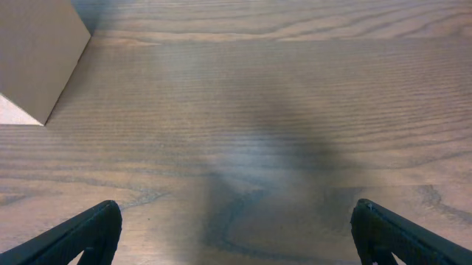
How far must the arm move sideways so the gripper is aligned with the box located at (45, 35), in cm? left by 17.7 centimeters
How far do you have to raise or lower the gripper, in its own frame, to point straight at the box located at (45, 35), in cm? up by 6.1 centimeters
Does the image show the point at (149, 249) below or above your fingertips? below
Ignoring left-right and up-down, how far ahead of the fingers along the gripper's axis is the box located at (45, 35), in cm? 16.5 centimeters
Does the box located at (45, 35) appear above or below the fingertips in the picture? above
